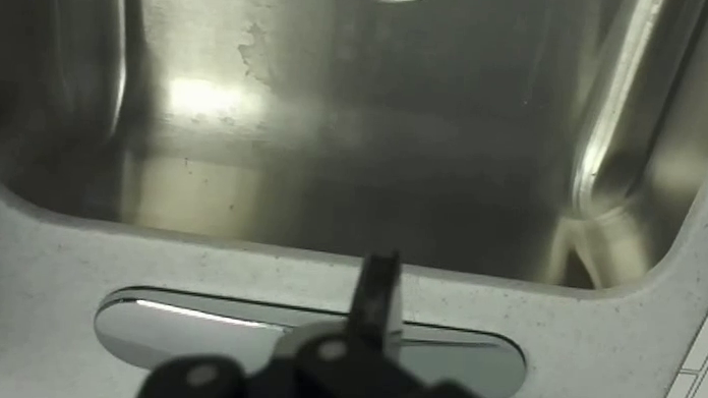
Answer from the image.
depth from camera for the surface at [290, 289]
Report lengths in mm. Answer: ~440 millimeters.
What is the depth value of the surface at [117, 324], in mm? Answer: ~453 millimeters.
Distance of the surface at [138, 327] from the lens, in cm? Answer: ~45 centimeters.
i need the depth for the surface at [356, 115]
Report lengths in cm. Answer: ~53 centimeters.
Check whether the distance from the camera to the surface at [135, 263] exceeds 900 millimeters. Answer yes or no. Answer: No.
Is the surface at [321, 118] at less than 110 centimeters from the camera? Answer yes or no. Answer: Yes.
